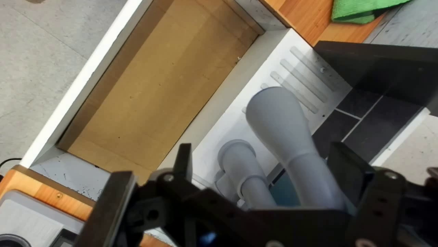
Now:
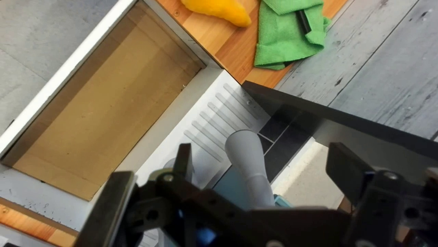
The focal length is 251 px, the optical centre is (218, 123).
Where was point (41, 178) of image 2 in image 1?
[95, 163]
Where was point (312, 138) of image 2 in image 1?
[425, 110]
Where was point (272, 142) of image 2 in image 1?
[358, 119]
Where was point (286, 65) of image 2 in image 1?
[376, 16]
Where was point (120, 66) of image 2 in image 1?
[168, 38]
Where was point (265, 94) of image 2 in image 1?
[353, 52]
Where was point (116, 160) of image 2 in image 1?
[168, 144]
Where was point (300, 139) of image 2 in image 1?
[404, 112]
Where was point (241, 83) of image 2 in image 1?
[313, 44]
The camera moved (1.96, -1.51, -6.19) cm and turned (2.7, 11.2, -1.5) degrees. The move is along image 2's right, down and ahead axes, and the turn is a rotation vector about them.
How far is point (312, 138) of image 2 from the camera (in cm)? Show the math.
Match in image 1: (425, 110)
Lens distortion: small
With the camera's turn undone = (425, 110) rotated by (-2.7, -11.2, 1.5) degrees = (353, 127)
Parallax in x = 353 - 312 = 41 px
Pixels from centre = 353 - 218 = 135 px
Depth = (focal length × move right - pixels from centre × move ahead) / parallax = (251 × 1.96 - 135 × (-6.19)) / 41 = (491.96 - (-835.65)) / 41 = 1327.61 / 41 = 32.4 cm
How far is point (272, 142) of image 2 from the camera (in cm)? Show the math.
Match in image 1: (358, 119)
Lens distortion: small
With the camera's turn undone = (358, 119) rotated by (-2.7, -11.2, 1.5) degrees = (299, 133)
Parallax in x = 299 - 272 = 27 px
Pixels from centre = 299 - 218 = 81 px
Depth = (focal length × move right - pixels from centre × move ahead) / parallax = (251 × 1.96 - 81 × (-6.19)) / 27 = (491.96 - (-501.39)) / 27 = 993.35 / 27 = 36.8 cm
